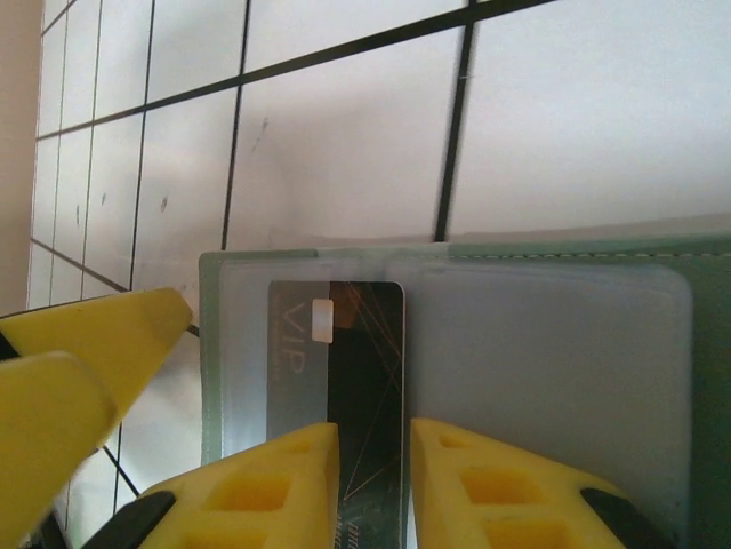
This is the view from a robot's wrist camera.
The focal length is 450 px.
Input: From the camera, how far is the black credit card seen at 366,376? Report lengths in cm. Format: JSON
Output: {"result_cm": 10.8}
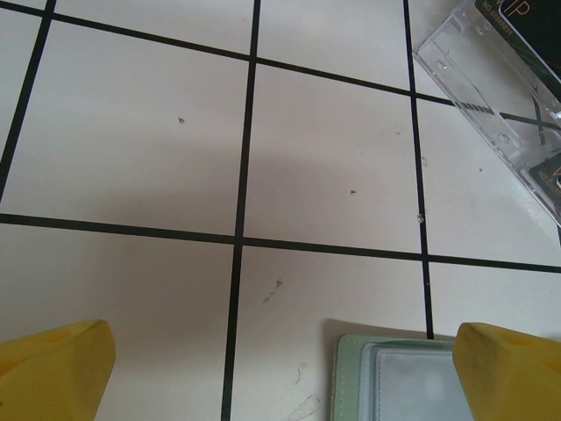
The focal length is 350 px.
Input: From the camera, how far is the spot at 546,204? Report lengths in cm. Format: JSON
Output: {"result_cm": 21.6}
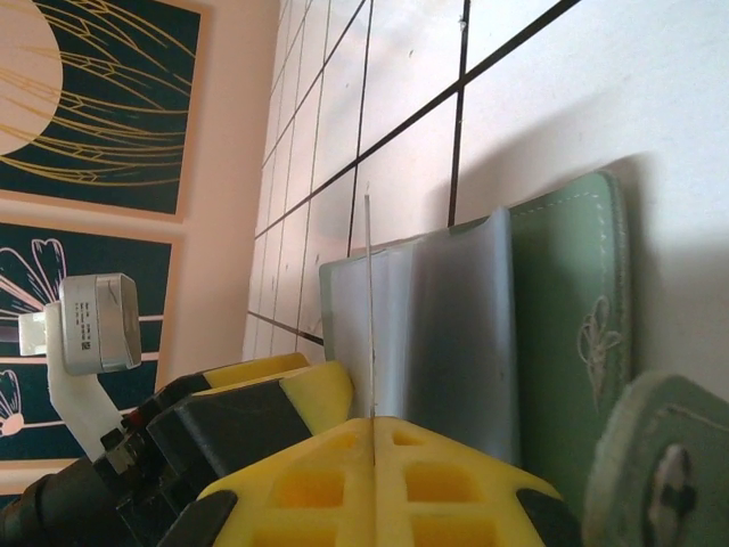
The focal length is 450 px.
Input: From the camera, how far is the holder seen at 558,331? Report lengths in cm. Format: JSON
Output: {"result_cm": 9.2}
